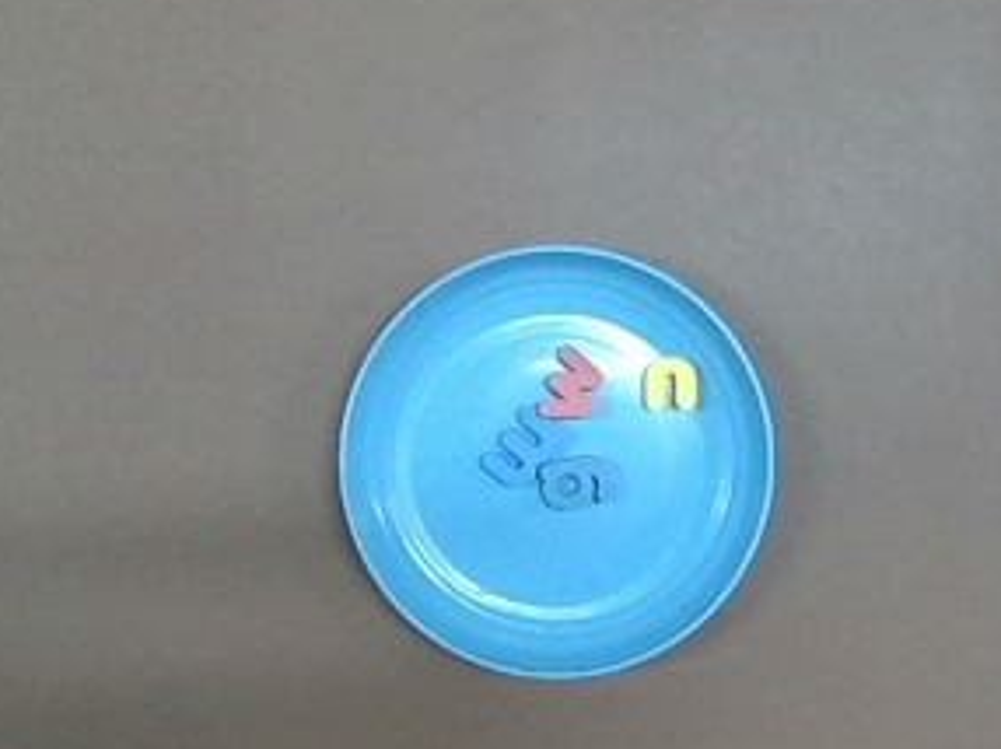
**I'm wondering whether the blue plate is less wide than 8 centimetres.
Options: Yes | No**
No

